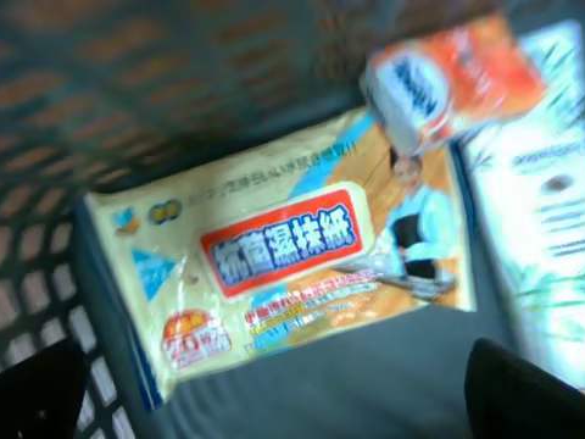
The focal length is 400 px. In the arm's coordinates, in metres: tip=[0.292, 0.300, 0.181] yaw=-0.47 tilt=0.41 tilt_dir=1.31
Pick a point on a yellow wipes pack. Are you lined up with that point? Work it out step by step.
Yellow wipes pack: pixel (296, 242)
Going straight down, the gripper lands at: (287, 267)
Offset right in the picture ≈ 0.005 m
Offset up in the picture ≈ 0.015 m
Picture right, in the arm's axes = (cos(yaw), sin(yaw)) = (cos(-0.47), sin(-0.47)) = (0.892, -0.453)
Picture up, in the arm's axes = (-sin(yaw), cos(yaw)) = (0.453, 0.892)
Move = offset right × picture right + offset up × picture up = 0.005 × (0.892, -0.453) + 0.015 × (0.453, 0.892) = (0.011, 0.011) m
Goal = tip + move = (0.292, 0.300) + (0.011, 0.011) = (0.303, 0.311) m
Length of the move = √(0.011² + 0.011²) = 0.016 m
Lined up (within 0.02 m)? 0.016 < 0.02, so yes
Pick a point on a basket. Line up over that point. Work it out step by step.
Basket: pixel (55, 98)
Going straight down, the gripper lands at: (287, 267)
Offset right in the picture ≈ -0.078 m
Offset up in the picture ≈ 0.072 m
Picture right, in the arm's axes = (cos(yaw), sin(yaw)) = (cos(-0.47), sin(-0.47)) = (0.892, -0.453)
Picture up, in the arm's axes = (-sin(yaw), cos(yaw)) = (0.453, 0.892)
Move = offset right × picture right + offset up × picture up = -0.078 × (0.892, -0.453) + 0.072 × (0.453, 0.892) = (-0.037, 0.100) m
Goal = tip + move = (0.292, 0.300) + (-0.037, 0.100) = (0.255, 0.400) m
Length of the move = √((-0.037)² + 0.100²) = 0.107 m
Lined up before moving (within 0.02 m)? 0.107 ≥ 0.02, so no
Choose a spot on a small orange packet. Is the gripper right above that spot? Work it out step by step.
Small orange packet: pixel (451, 79)
Going straight down, the gripper lands at: (287, 267)
Offset right in the picture ≈ 0.079 m
Offset up in the picture ≈ 0.098 m
Picture right, in the arm's axes = (cos(yaw), sin(yaw)) = (cos(-0.47), sin(-0.47)) = (0.892, -0.453)
Picture up, in the arm's axes = (-sin(yaw), cos(yaw)) = (0.453, 0.892)
Move = offset right × picture right + offset up × picture up = 0.079 × (0.892, -0.453) + 0.098 × (0.453, 0.892) = (0.115, 0.052) m
Goal = tip + move = (0.292, 0.300) + (0.115, 0.052) = (0.407, 0.352) m
Length of the move = √(0.115² + 0.052²) = 0.126 m
Lined up (within 0.02 m)? 0.126 ≥ 0.02, so no
